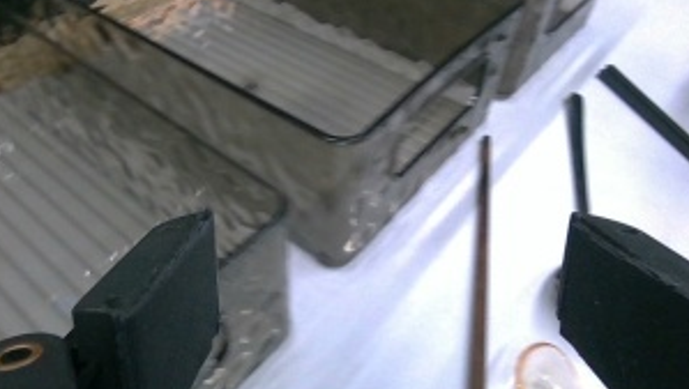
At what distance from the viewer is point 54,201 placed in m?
0.242

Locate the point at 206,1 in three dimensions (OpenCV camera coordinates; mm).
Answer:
(-107, -150, 389)

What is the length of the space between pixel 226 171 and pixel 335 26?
0.732ft

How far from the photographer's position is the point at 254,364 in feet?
0.617

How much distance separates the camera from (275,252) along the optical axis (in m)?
0.154

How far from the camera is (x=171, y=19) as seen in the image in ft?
1.207

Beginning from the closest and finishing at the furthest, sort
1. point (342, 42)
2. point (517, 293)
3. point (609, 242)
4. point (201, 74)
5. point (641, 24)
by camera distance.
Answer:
point (609, 242)
point (201, 74)
point (517, 293)
point (342, 42)
point (641, 24)

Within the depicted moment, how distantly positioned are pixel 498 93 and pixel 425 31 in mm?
61

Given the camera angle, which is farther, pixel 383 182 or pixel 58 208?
pixel 58 208

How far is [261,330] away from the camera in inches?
6.93

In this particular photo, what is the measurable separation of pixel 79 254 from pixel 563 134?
0.888 ft

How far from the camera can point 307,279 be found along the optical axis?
0.221m

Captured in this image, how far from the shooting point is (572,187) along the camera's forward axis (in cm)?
27.0

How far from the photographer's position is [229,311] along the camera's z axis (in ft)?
0.487

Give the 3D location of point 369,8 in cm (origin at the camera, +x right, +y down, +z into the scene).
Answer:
(1.7, -12.2, 33.0)

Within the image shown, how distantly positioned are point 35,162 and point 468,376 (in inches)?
9.37

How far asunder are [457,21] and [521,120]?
7.2 centimetres

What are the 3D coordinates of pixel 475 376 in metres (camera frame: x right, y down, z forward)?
(0.052, 0.072, 0.194)

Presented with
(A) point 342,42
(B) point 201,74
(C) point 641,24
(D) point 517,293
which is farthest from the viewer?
(C) point 641,24

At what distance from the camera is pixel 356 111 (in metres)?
0.304

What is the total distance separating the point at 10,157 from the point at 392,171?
203mm
